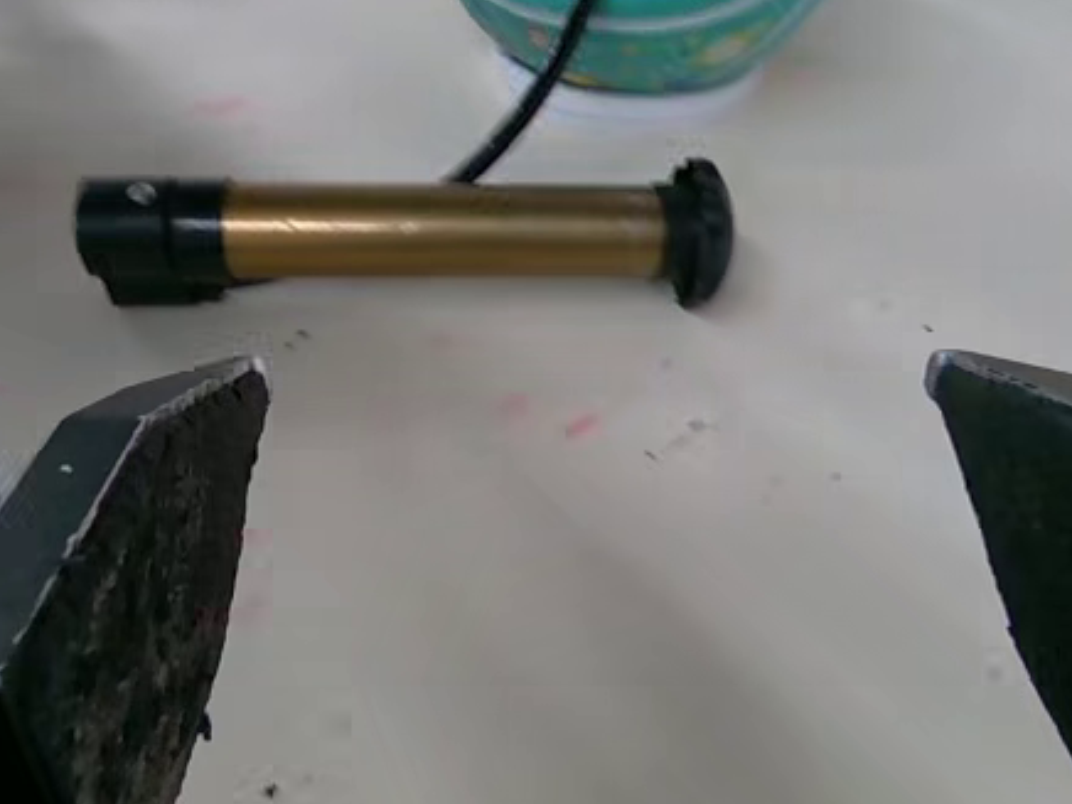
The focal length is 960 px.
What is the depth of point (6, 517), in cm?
6.4
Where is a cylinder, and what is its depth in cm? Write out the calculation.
Position in the image: (161, 239)
Endpoints: (83, 254), (731, 232)
Apparent size = √((731 - 83)² + (254 - 232)²) = 648 px
Actual size ≈ 18.5 cm
Distance = focal length × actual size / apparent size = 960 × 18.5 / 648 = 27.4 cm
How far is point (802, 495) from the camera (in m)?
0.24
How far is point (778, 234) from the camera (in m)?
0.33
